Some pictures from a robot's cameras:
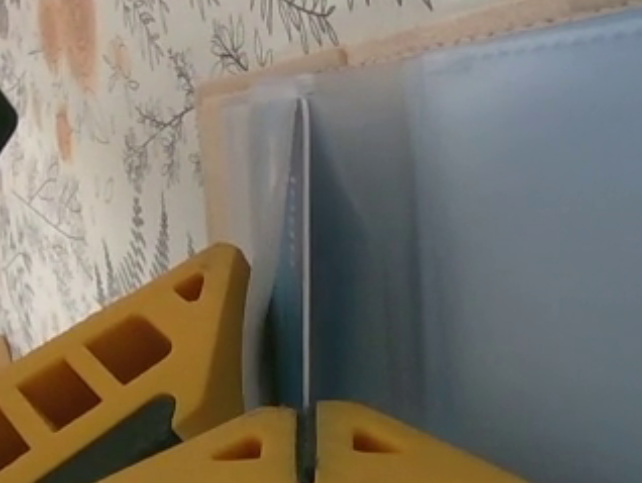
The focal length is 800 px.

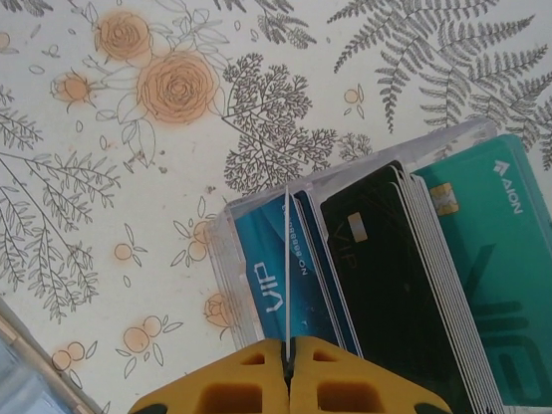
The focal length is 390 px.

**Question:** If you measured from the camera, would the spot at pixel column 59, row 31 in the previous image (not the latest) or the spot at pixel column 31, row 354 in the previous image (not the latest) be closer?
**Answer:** The spot at pixel column 31, row 354 in the previous image (not the latest) is closer.

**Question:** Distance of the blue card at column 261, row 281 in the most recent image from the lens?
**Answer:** About 15.3 cm from the camera.

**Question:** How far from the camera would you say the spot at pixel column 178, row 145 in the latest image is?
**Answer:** Close to 20.3 cm.

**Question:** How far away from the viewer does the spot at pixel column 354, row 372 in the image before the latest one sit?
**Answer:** Roughly 12.5 cm.

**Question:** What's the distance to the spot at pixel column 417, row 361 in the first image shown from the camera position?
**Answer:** It's 11.2 cm away.

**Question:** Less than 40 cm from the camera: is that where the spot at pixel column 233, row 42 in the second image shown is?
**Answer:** yes

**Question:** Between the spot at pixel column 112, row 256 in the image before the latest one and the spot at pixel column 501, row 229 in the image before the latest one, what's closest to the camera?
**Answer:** I'd say the spot at pixel column 501, row 229 in the image before the latest one.

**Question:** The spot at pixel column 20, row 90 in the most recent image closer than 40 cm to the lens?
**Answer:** yes

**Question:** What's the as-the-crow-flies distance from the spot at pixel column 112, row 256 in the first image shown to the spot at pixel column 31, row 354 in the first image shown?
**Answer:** Around 14.6 cm.

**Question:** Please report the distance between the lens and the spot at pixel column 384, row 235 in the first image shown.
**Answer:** Roughly 11.4 cm from the viewpoint.

